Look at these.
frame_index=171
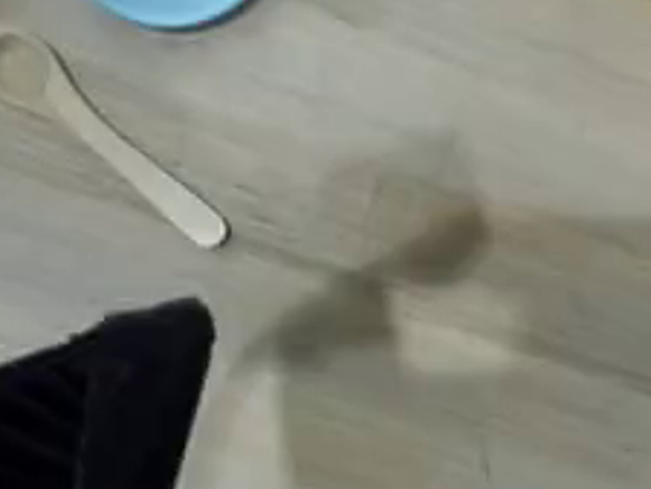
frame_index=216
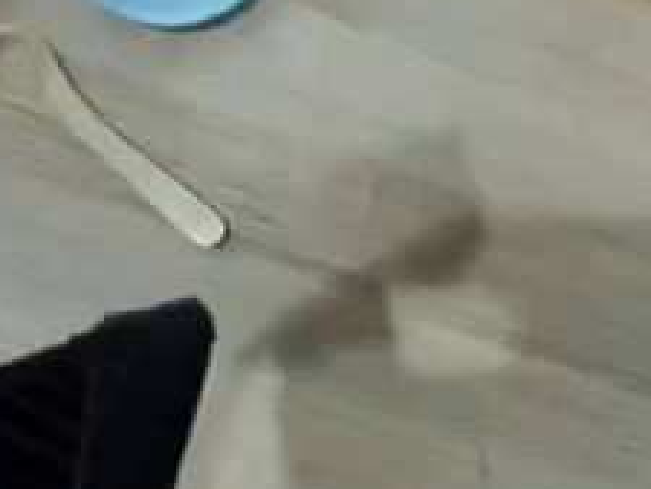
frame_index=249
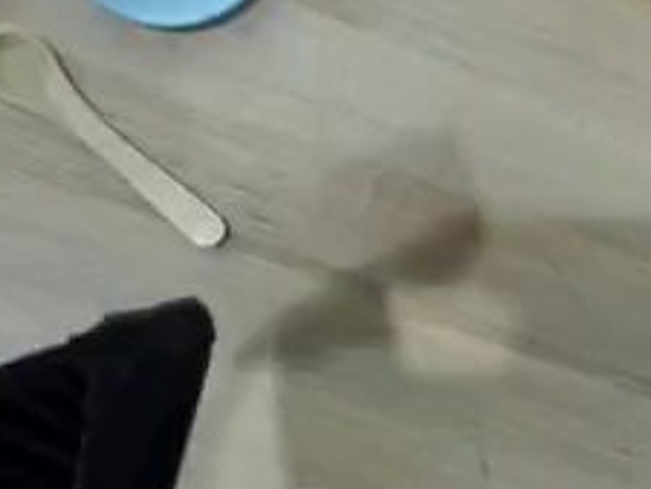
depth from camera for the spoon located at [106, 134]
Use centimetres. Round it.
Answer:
39
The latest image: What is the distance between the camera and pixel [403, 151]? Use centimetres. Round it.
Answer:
39
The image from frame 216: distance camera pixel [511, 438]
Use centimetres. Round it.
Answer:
38
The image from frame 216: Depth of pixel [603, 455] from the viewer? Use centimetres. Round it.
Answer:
38
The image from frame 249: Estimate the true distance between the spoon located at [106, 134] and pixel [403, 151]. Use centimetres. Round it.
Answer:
11
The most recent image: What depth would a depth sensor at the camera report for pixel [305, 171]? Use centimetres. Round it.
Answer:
39
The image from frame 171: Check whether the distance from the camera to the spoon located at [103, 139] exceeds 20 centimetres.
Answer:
Yes.
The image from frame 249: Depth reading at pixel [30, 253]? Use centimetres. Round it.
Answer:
40
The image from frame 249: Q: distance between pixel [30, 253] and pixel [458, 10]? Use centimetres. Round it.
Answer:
18
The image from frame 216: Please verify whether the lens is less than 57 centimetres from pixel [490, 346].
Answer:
Yes.
